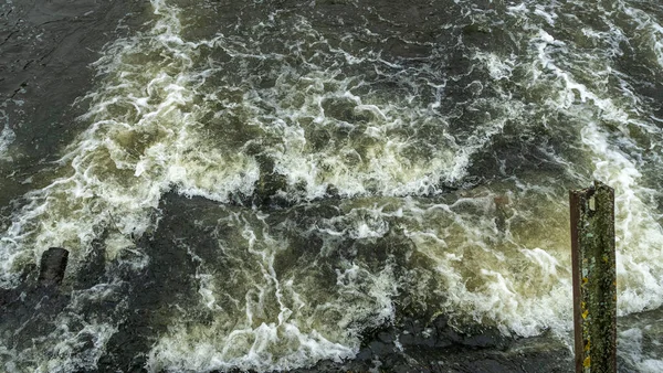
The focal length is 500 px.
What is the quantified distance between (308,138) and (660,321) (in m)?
6.68

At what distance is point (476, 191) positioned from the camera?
920cm

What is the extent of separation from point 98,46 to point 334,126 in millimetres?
6410

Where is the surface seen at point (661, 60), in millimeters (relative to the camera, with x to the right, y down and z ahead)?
(7551, -2897, 11406)

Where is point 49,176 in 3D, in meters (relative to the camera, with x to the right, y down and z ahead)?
(-5.45, -0.20, 9.62)

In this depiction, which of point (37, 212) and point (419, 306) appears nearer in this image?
point (419, 306)

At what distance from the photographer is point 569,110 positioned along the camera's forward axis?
10484 mm

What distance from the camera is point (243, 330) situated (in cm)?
751

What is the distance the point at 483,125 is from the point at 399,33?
355 centimetres

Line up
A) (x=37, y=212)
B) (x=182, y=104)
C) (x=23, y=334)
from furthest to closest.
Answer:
1. (x=182, y=104)
2. (x=37, y=212)
3. (x=23, y=334)

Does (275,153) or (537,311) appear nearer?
(537,311)

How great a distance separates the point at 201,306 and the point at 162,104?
503cm

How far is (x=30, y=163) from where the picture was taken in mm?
9836

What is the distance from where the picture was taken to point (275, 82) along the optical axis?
11297 millimetres

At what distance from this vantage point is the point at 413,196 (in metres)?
9.20

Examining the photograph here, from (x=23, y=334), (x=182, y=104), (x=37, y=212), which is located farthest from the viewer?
(x=182, y=104)

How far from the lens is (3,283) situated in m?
8.13

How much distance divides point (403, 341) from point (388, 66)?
6.64 m

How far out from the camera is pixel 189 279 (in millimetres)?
8125

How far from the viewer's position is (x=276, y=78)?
11367mm

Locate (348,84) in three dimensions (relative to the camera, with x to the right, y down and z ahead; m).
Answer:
(0.39, -2.31, 11.25)

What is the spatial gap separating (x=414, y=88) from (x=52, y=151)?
768 centimetres

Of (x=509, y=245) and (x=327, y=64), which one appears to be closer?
(x=509, y=245)
